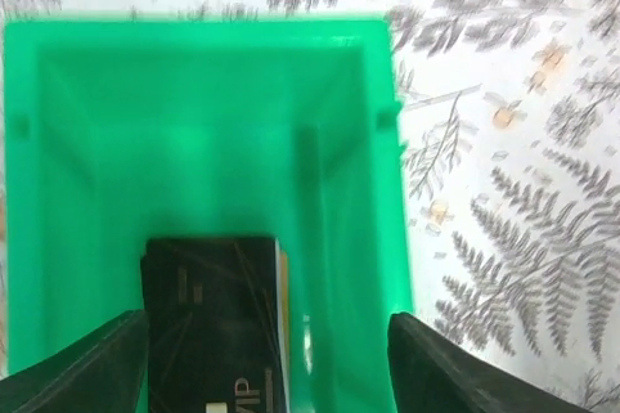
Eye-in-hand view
At which pixel can you see a green bin, and how far away, in metres? Answer in JSON.
=> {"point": [192, 46], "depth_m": 0.176}
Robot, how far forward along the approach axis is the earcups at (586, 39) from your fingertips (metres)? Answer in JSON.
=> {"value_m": null}
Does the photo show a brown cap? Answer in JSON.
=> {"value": false}
